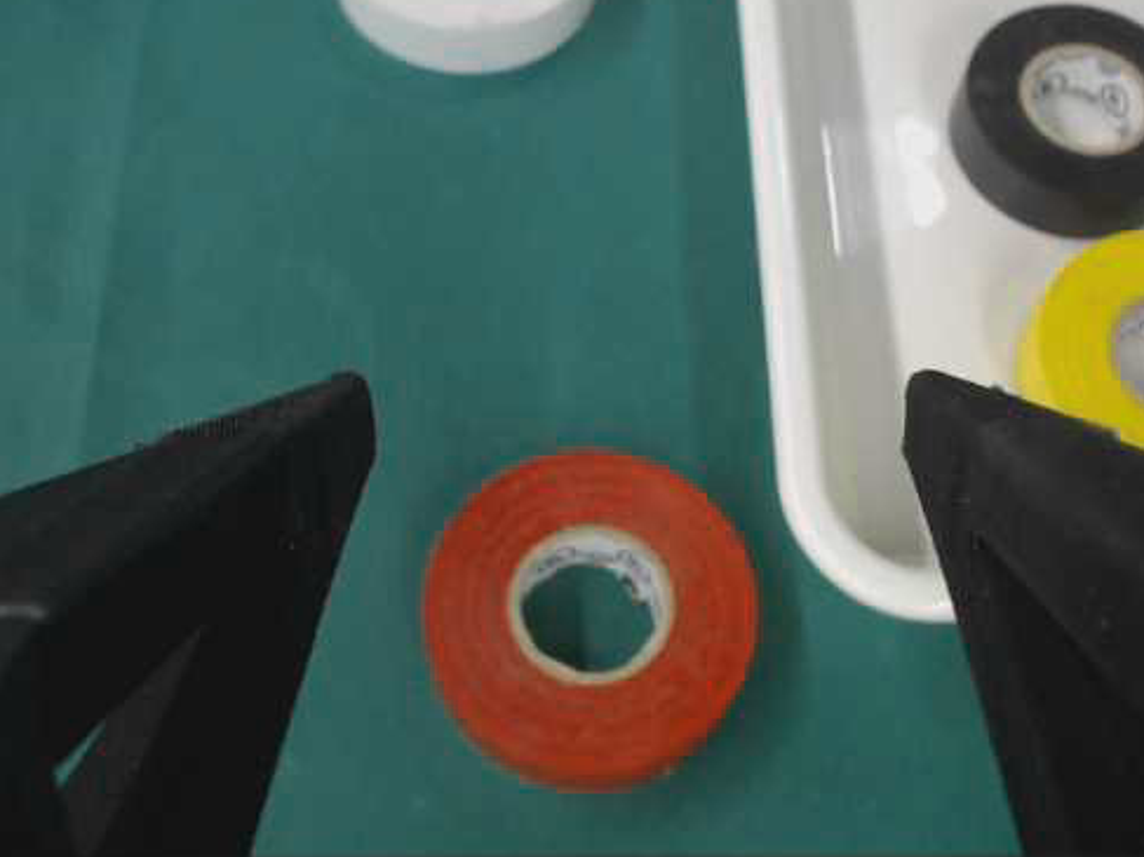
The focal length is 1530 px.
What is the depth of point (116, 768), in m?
0.121
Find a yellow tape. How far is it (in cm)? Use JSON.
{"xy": [1135, 294], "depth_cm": 38.3}
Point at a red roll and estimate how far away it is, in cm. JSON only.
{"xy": [588, 731], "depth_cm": 31.9}
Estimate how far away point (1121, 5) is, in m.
0.455
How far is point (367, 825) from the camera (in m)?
0.322
